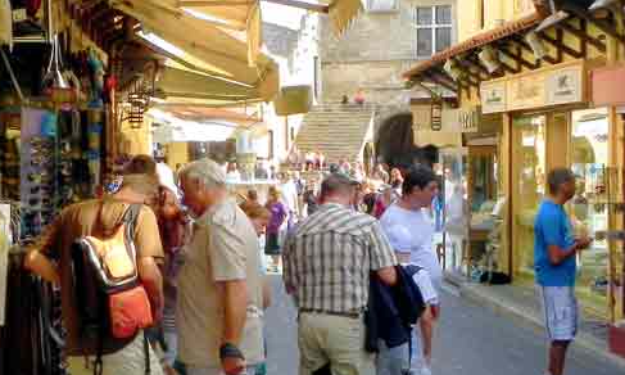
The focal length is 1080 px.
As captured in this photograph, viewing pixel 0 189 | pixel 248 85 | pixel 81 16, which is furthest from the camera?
pixel 248 85

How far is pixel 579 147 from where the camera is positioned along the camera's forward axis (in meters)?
13.2

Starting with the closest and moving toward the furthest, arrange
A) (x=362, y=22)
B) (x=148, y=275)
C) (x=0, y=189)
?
(x=148, y=275)
(x=0, y=189)
(x=362, y=22)

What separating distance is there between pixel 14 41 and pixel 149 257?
3176 millimetres

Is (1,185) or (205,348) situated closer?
(205,348)

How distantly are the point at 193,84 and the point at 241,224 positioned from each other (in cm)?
1151

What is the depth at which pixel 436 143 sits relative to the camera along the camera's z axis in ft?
62.8

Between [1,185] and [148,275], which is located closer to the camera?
[148,275]

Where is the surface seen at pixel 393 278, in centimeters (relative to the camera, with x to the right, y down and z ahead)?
(39, 44, 523)

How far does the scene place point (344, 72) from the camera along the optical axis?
135 feet

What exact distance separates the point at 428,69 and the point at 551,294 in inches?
521

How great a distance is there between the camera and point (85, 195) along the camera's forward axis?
411 inches

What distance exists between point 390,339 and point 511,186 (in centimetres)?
1086

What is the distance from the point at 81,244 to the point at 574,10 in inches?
338

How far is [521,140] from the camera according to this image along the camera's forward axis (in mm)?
15838

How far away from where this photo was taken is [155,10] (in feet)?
33.4

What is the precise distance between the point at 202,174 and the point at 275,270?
13.5 meters

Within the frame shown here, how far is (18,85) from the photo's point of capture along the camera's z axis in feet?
26.0

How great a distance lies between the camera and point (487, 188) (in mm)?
17983

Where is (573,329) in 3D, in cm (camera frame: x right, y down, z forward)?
(183, 100, 758)

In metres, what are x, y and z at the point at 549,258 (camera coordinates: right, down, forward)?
(1.66, 0.50, 7.53)

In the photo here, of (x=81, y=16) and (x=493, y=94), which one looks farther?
(x=493, y=94)

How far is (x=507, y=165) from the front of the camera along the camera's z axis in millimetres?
15933
